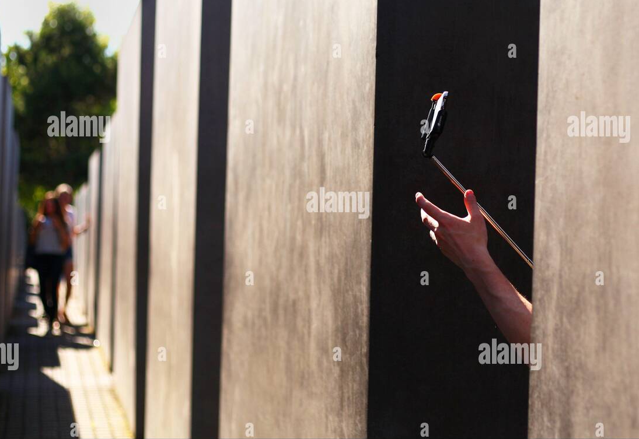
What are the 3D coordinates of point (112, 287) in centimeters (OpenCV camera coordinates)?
(-296, 98, 1262)

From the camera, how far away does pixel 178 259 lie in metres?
6.53

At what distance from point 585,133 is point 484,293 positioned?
88 cm

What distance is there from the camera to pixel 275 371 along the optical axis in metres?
4.41

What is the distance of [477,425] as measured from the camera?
333cm

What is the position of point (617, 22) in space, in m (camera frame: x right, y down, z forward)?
(0.70, -0.47, 2.07)

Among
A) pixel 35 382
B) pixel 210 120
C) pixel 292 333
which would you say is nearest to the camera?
pixel 292 333

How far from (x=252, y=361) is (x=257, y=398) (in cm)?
26

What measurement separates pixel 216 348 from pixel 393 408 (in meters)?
2.86

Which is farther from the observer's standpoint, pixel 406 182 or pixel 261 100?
pixel 261 100

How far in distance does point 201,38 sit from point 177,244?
5.25 ft

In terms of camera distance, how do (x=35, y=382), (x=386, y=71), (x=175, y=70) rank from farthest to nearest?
(x=35, y=382)
(x=175, y=70)
(x=386, y=71)

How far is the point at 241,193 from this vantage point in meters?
5.33

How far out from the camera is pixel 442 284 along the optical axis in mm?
3277

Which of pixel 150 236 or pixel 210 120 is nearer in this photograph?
pixel 210 120

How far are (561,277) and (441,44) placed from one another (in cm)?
130

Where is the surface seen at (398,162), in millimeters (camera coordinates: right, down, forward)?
(286, -208, 3189)

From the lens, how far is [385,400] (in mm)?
3123

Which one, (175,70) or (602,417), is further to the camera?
(175,70)

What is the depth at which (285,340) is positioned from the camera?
4.27 metres

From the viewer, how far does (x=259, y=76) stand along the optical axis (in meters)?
4.93

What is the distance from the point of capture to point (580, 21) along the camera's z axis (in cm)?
226

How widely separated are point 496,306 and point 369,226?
0.56m
